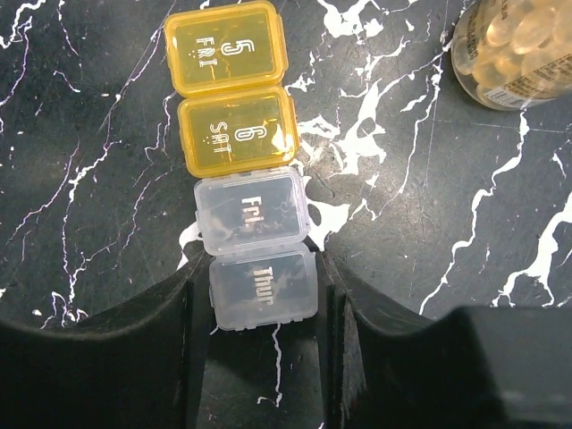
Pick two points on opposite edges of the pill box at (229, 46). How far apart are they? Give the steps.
True size ≈ 4.2 cm
Endpoints: (166, 56), (283, 39)
Size in pixels = √((283 - 166)² + (56 - 39)²) = 118 px
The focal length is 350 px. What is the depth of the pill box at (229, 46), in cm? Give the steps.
Distance = focal length × true size / size in pixels = 350 × 4.2 / 118 = 12.5 cm
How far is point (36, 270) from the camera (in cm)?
15.2
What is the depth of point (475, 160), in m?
0.151
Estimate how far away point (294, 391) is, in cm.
15.8
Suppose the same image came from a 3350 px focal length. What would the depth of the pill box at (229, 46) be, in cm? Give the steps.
Distance = focal length × true size / size in pixels = 3350 × 4.2 / 118 = 119.2 cm
